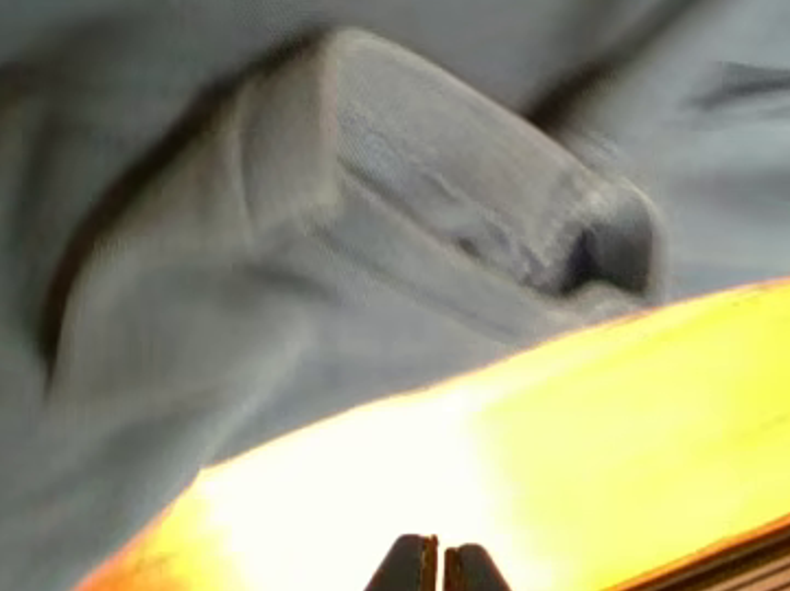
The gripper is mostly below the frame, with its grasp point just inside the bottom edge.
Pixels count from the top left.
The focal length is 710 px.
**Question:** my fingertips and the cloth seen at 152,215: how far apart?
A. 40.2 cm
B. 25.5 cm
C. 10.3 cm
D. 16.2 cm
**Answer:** C. 10.3 cm

